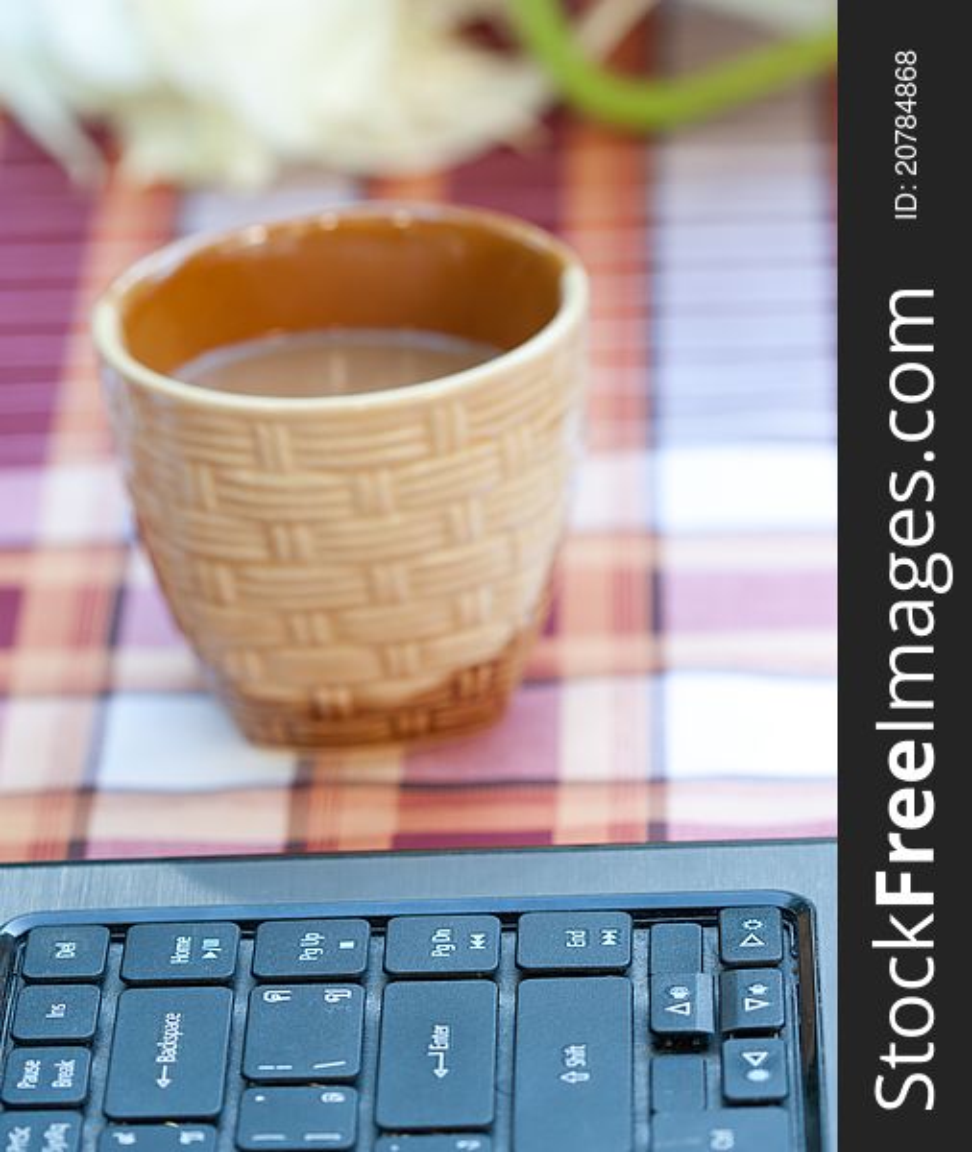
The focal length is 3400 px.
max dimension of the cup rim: 8.1 centimetres
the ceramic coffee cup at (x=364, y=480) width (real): 8.7 centimetres
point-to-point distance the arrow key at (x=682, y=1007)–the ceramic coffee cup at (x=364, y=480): 10.3 centimetres
